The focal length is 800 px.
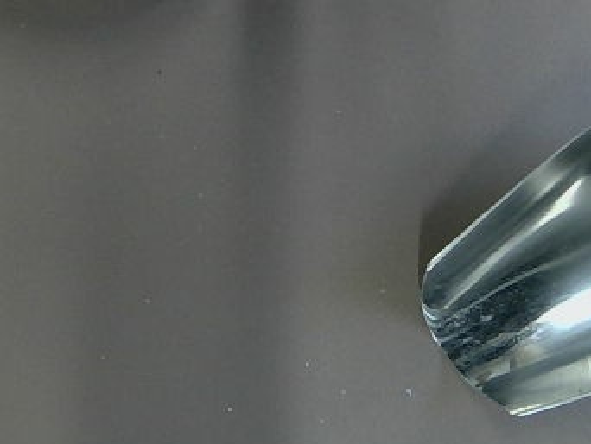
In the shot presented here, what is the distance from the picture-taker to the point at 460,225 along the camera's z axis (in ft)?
1.090

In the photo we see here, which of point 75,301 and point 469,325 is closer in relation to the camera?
point 469,325

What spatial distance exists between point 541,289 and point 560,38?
10.6 centimetres

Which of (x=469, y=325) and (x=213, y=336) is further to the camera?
(x=213, y=336)

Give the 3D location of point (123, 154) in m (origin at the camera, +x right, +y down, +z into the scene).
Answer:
(-0.073, -0.029, 0.340)

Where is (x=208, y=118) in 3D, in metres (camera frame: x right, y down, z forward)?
(-0.037, -0.044, 0.337)

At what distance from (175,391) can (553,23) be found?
0.221 m

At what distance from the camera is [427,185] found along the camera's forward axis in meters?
0.332

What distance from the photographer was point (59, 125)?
0.342 meters

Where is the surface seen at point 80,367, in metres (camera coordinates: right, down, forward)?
(-0.089, 0.060, 0.345)

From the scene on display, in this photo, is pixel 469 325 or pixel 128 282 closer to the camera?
pixel 469 325

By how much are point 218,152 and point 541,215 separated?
134 millimetres

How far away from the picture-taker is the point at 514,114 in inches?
12.94

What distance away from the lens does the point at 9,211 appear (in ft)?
1.131

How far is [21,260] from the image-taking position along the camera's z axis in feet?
1.132

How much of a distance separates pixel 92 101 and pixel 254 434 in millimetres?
155

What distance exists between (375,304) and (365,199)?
0.144 feet

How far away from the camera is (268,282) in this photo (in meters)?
0.338

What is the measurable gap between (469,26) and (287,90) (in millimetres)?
81

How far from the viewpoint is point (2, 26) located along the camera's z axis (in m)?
0.342

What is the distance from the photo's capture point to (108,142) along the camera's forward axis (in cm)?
34.1
